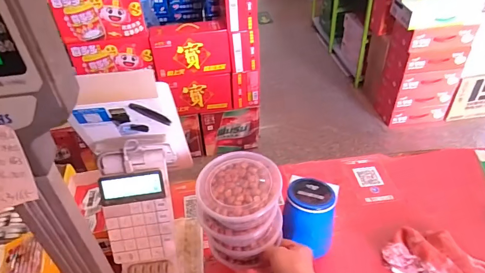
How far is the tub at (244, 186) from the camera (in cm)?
48.2
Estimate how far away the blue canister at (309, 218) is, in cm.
57.8
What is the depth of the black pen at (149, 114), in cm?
43.9
